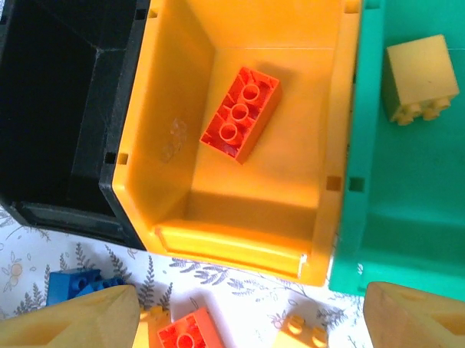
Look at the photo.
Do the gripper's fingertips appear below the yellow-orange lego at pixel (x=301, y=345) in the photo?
No.

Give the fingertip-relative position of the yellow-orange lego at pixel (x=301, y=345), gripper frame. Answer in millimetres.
The move is 30 mm right, 88 mm down and 48 mm forward.

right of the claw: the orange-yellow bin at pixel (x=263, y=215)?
yes

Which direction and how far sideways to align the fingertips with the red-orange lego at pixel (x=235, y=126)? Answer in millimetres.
Estimate: 8 mm left.

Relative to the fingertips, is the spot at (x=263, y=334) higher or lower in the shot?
The spot at (x=263, y=334) is lower in the shot.

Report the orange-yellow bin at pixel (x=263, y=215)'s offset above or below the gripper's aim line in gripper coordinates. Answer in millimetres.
The TCP, moving up or down in the tool frame to center on the orange-yellow bin at pixel (x=263, y=215), needs to go 41 mm down.

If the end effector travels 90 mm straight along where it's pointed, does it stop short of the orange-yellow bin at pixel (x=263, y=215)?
yes

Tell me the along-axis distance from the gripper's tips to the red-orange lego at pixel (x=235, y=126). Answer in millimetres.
Roughly 138 mm ahead of the tips.

